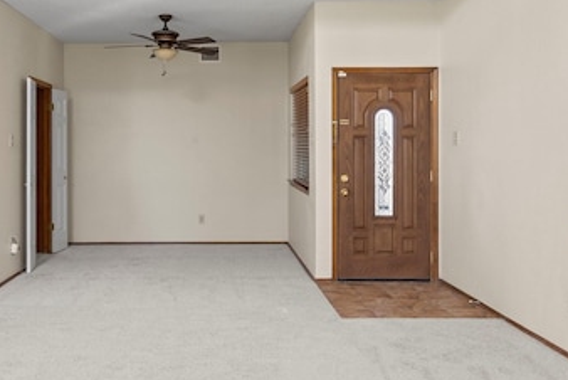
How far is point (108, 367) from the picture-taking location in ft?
10.8

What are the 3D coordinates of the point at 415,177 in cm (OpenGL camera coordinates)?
(123, 13, -578)

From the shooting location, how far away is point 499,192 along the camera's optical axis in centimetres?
462

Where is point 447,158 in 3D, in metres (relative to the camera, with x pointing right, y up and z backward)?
(1.47, 0.29, -5.57)

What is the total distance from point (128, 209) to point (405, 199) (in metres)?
3.68

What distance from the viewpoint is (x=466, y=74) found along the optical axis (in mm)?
5122

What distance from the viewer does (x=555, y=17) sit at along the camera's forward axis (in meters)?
3.83

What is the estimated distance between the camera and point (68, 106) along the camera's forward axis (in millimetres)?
7329

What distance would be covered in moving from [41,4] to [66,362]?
3362 mm

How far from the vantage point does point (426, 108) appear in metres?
5.74

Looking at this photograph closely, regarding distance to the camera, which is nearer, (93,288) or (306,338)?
(306,338)

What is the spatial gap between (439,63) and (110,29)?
3.50 m

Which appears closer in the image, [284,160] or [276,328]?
[276,328]

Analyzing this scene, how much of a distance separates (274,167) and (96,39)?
2.80 metres

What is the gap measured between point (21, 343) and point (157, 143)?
4242 mm

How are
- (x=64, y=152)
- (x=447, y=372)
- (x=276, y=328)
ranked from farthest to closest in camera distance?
(x=64, y=152) → (x=276, y=328) → (x=447, y=372)

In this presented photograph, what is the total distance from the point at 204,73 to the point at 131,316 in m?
4.09

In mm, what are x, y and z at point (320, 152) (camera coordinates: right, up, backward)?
(328, 366, -5644)

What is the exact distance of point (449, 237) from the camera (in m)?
5.59

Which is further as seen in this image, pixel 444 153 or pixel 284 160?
pixel 284 160

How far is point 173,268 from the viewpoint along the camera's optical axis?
20.0 feet

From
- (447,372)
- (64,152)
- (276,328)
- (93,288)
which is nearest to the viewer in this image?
(447,372)

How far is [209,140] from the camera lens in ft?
25.1
